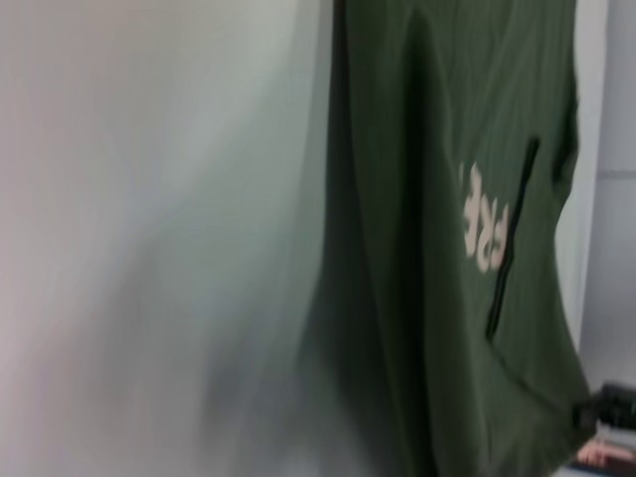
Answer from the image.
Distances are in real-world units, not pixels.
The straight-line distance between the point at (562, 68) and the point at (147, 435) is 52.5 cm.
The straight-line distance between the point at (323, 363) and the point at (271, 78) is 10.7 cm.
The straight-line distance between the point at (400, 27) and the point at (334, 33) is 3.0 cm.
